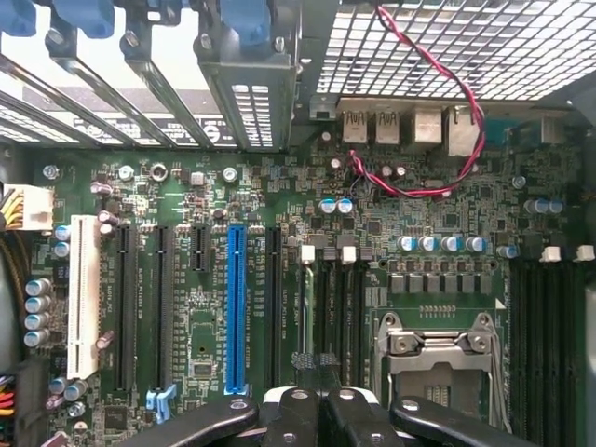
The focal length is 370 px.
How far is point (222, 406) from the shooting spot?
8.8cm

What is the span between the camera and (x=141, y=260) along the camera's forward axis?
20.6 cm

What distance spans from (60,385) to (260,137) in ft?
0.556

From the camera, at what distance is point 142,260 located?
0.677ft

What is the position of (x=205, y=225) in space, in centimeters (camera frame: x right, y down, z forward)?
(-5.0, -0.1, 20.1)

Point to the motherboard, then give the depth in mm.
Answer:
(278, 279), 205 mm

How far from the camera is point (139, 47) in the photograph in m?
0.101

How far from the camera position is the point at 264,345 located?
0.205 meters

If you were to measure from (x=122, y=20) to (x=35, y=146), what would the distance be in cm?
14.1

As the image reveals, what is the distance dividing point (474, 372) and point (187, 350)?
0.543 feet

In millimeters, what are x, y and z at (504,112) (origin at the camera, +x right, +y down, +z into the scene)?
(109, -61, 192)

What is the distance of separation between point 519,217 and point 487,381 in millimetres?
98

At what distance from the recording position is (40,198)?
19.3cm

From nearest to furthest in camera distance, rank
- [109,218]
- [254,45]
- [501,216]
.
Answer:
[254,45], [109,218], [501,216]

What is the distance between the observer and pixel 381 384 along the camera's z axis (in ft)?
0.684

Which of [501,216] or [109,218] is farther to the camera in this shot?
[501,216]

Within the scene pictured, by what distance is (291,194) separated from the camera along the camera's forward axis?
21.2cm

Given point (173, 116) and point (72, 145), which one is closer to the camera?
point (173, 116)
